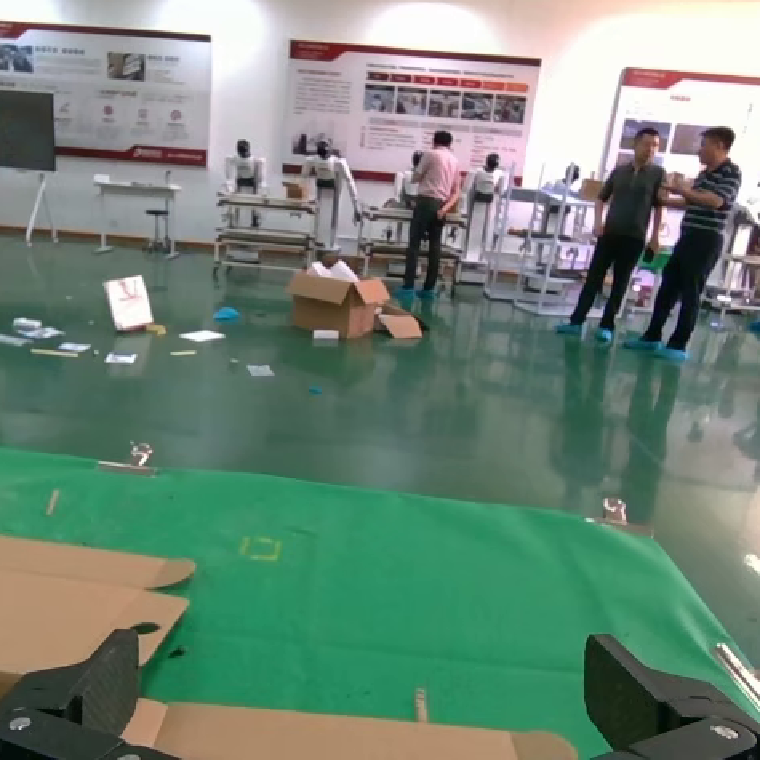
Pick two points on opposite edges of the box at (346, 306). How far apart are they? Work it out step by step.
Real span ≈ 58.6 cm
Opposite edges: (294, 301), (375, 309)
Apparent span = √((375 − 294)² + (309 − 301)²) = 81 px
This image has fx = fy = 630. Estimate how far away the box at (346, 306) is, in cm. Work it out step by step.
Depth = focal length × real span / apparent span = 630 × 58.6 / 81 = 455.8 cm
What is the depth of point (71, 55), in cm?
607.4
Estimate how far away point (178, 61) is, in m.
5.95
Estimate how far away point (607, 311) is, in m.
4.36
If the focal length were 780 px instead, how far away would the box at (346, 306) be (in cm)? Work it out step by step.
Depth = focal length × real span / apparent span = 780 × 58.6 / 81 = 564.3 cm
